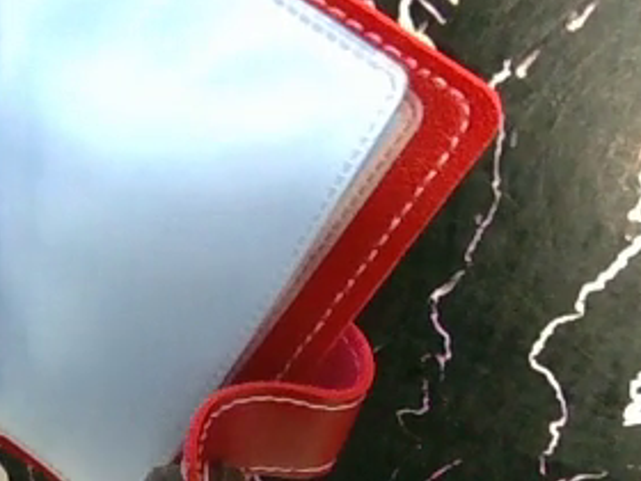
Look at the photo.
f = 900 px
> How much distance separates the camera from the spot at pixel x=504, y=42? Roughly is fine.
13 cm
> what depth is the spot at pixel x=383, y=95 at
Roughly is fine.
13 cm
> Let me know the depth of the spot at pixel x=21, y=72. Roughly is fine.
14 cm
